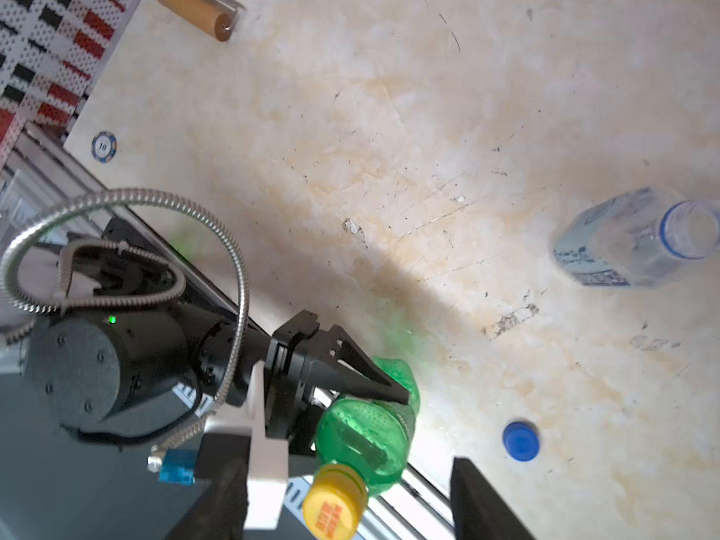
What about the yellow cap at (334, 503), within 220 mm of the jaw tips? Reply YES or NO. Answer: YES
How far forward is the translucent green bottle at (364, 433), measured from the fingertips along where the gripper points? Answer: Approximately 9.3 cm.
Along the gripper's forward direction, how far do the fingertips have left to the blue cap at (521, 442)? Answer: The blue cap at (521, 442): 17.9 cm.
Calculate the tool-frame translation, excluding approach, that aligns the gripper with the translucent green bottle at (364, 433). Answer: It's 0.8 cm to the right and 8.4 cm down in the gripper's frame.
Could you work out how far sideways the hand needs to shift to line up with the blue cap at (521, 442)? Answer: Looks like 16.7 cm to the right.
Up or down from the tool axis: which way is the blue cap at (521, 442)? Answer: To aim directly at the blue cap at (521, 442), the end effector must shift, in its own frame, down.
